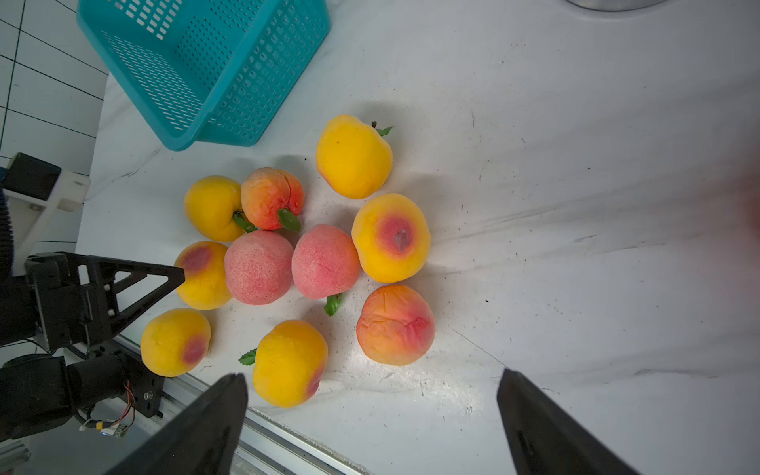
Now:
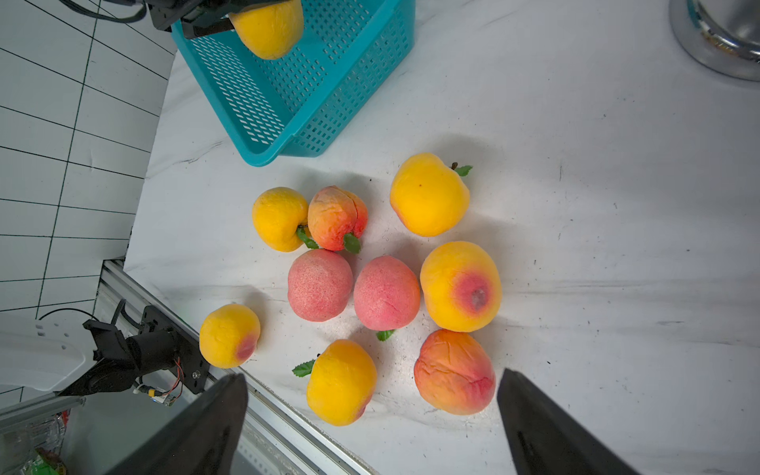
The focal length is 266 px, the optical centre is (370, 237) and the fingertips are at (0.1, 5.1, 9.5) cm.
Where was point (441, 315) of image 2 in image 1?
[372, 264]
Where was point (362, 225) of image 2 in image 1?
[298, 201]
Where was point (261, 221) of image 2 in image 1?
[194, 211]
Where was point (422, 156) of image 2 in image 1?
[340, 117]
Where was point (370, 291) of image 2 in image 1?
[303, 256]
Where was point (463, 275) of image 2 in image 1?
[385, 218]
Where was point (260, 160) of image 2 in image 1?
[180, 143]
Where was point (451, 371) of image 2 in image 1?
[387, 319]
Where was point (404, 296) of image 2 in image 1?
[337, 256]
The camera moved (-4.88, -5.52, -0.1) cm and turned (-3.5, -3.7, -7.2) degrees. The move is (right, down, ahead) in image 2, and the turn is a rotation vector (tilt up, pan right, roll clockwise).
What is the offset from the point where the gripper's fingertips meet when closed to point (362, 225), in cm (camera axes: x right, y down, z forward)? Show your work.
Match in image 1: (298, 201)
Lens distortion: small
Without the rotation = (298, 201) rotated by (3.5, 3.7, 7.2) degrees = (321, 177)
Disparity in y = 177 − 225 = -48 px
Pixels from centre = 177 − 237 = -60 px
Depth = (focal length × move down − pixels from centre × move ahead) / disparity = (266 × (-5.52) − (-60) × (-0.1)) / (-48) = (-1468.32 − 6) / (-48) = -1474.32 / (-48) = 30.7 cm
Right of the camera = (x − centre x) × depth / focal length = (362 − 370) × 30.7 / 266 = -0.9 cm
Down from the camera = (y − centre y) × depth / focal length = (225 − 237) × 30.7 / 266 = -1.4 cm
From the fingertips = (right, down, depth) − fingertips = (-0.9, -1.4, 30.7) − (0.1, 5.1, 9.5) = (-1.0, -6.5, 21.2) cm
Would the fingertips close on that exact spot? no
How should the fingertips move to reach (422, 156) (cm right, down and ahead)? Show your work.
Match in image 1: (340, 117)
Lens distortion: small
Without the rotation = (340, 117) rotated by (3.5, 3.7, 7.2) degrees = (373, 96)
Disparity in y = 96 − 156 = -60 px
Pixels from centre = 96 − 237 = -141 px
Depth = (focal length × move down − pixels from centre × move ahead) / disparity = (266 × (-5.52) − (-141) × (-0.1)) / (-60) = (-1468.32 − 14.1) / (-60) = -1482.42 / (-60) = 24.7 cm
Right of the camera ≈ 4.9 cm
Down from the camera ≈ -7.0 cm
From the fingertips = (right, down, depth) − fingertips = (4.9, -7.0, 24.7) − (0.1, 5.1, 9.5) = (4.8, -12.1, 15.2) cm
Would the fingertips close on that exact spot? no
